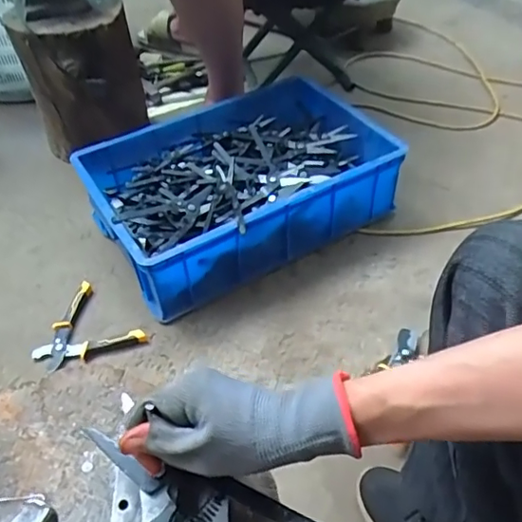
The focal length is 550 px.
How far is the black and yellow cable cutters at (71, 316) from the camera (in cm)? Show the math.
Edges: (93, 289), (31, 358)
True size ≈ 15.0 cm
Size in the image = √((93 - 31)² + (358 - 289)²) = 93 px
Depth = focal length × true size / size in the image = 550 × 15.0 / 93 = 88.7 cm
